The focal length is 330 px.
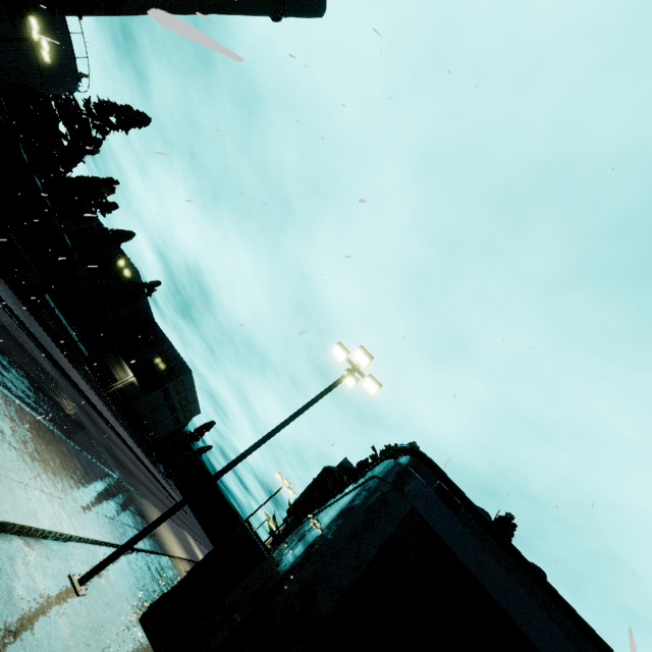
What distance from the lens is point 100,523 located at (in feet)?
38.1

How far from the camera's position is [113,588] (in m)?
9.75

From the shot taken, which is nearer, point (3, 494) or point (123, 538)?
point (3, 494)

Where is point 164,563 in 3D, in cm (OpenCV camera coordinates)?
(-951, 1401, 1920)

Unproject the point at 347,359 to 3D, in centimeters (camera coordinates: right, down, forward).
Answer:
(88, 133, 1308)

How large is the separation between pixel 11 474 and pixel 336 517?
9.94 metres

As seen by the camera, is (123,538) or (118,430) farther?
(118,430)

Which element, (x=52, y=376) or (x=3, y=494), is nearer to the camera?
(x=3, y=494)

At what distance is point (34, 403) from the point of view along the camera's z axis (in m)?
13.9

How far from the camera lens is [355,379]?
13328 millimetres

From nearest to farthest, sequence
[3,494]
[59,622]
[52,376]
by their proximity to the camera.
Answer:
[59,622], [3,494], [52,376]

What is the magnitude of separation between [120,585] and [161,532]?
1639 centimetres

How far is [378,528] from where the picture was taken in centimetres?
119

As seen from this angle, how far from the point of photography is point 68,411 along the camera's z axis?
2005 cm

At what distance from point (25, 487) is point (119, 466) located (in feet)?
73.0

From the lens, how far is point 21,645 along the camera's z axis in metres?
5.01

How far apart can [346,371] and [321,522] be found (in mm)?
11898

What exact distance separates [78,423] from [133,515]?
7252 mm

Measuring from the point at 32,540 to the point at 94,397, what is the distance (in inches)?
1371

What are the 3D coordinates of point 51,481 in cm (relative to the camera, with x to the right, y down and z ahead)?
(-805, 456, 956)

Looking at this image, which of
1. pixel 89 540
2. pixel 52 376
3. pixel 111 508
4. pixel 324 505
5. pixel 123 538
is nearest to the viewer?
pixel 324 505

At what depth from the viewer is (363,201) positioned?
2.56 m

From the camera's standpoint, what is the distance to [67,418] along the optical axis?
18547 mm
